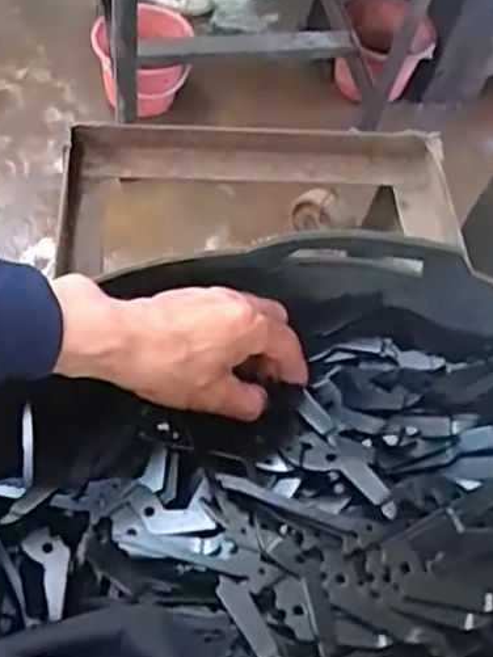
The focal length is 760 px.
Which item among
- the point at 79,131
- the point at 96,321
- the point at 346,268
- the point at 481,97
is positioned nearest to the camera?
the point at 96,321

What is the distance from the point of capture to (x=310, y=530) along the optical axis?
45.1 centimetres

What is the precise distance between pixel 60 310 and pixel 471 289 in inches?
11.18

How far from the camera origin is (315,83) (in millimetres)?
1787

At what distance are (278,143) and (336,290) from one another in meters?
0.26

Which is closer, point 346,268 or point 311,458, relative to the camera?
point 311,458

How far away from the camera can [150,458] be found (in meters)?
0.50

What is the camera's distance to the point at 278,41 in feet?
5.04

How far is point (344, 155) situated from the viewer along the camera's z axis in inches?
30.51

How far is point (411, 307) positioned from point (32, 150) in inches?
49.44

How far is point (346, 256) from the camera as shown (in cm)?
51.2

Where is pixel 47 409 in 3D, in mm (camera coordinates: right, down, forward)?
(-135, 54, 516)

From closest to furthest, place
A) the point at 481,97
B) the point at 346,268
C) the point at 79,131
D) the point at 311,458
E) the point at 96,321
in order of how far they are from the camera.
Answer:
the point at 96,321
the point at 311,458
the point at 346,268
the point at 79,131
the point at 481,97

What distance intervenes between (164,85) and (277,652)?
52.85 inches

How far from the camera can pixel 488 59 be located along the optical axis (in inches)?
67.70

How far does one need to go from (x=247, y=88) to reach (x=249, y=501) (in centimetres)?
153.8

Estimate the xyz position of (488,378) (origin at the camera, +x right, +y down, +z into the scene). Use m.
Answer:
(0.155, 0.030, 0.522)

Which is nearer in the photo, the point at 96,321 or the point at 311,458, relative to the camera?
the point at 96,321

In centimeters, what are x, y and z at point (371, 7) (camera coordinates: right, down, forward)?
(28.3, -72.2, 166.4)

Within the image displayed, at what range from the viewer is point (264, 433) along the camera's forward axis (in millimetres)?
498

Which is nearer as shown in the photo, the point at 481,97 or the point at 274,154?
the point at 274,154

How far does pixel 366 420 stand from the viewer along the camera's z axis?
0.51 metres

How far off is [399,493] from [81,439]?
8.00 inches
